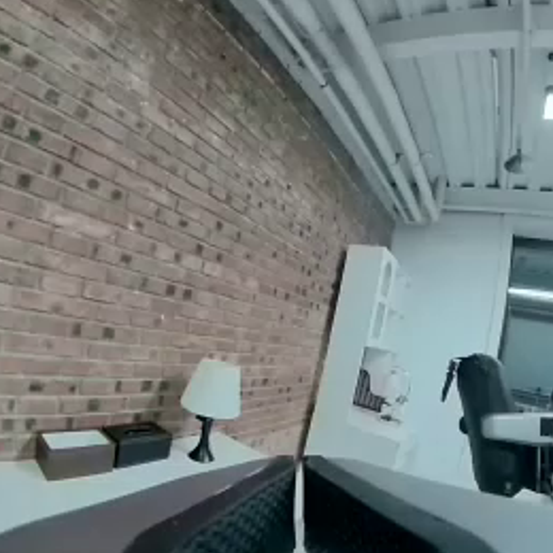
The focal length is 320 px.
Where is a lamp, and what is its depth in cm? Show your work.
Position in the image: (211, 396)
Opposite edges: (186, 410), (239, 410)
Size in pixels = 239 - 186 = 53 px
Actual size: about 18.3 cm
Depth = focal length * actual size / size in pixels = 320 * 18.3 / 53 = 110.5 cm
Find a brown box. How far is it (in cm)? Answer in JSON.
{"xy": [73, 454], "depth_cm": 71.9}
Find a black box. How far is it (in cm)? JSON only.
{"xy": [139, 443], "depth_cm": 90.5}
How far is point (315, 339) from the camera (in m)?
2.107
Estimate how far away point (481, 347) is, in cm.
258.3
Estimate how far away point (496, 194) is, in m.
2.795
